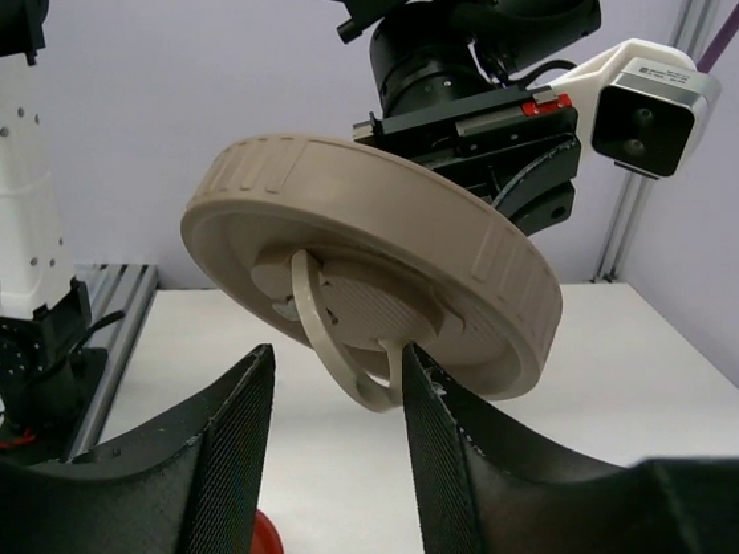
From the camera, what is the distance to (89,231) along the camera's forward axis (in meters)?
0.73

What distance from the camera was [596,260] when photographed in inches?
34.23

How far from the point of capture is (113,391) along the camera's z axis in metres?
0.54

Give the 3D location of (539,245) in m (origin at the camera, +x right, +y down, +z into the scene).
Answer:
(0.271, -0.050, 0.846)

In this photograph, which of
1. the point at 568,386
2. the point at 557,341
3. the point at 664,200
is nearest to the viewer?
the point at 568,386

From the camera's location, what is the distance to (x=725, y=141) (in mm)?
643

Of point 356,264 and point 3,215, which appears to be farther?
point 3,215

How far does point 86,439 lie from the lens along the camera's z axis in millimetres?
473

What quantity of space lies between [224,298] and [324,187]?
0.62 meters

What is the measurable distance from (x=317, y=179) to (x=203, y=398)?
0.05 metres

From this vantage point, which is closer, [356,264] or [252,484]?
[252,484]

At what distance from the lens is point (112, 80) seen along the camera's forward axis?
63.5 centimetres

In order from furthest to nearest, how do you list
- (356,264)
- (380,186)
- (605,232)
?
1. (605,232)
2. (356,264)
3. (380,186)

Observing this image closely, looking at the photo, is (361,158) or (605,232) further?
(605,232)

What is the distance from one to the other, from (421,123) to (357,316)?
10.5cm

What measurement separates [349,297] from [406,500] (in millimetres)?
351

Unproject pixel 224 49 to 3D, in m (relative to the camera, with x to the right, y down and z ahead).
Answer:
(-0.178, -0.279, 0.635)

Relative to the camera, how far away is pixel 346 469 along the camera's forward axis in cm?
47.3

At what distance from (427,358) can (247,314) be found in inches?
22.46

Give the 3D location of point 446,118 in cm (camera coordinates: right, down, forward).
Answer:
(3.3, -6.8, 22.7)

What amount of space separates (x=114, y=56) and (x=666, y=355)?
0.78m

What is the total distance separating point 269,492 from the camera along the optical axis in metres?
0.45

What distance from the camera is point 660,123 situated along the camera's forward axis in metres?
0.23
